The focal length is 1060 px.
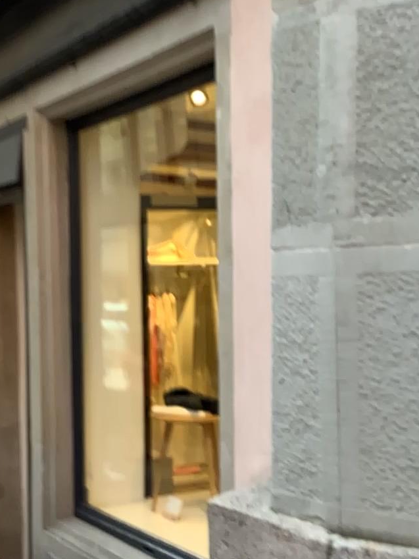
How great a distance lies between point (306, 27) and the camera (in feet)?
10.00

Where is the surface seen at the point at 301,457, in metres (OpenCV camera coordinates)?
(0.27, 0.52, 3.09)

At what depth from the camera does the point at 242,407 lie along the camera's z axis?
3.42m

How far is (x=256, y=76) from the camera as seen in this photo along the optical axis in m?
3.25

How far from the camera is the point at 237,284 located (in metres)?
3.41

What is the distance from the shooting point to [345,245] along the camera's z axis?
2848 millimetres

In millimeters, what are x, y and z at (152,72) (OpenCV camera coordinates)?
(-228, -843, 4303)

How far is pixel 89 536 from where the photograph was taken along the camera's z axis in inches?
193

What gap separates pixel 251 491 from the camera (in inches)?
132

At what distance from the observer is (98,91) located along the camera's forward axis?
15.4ft

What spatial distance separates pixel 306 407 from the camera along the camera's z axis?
3.03 meters
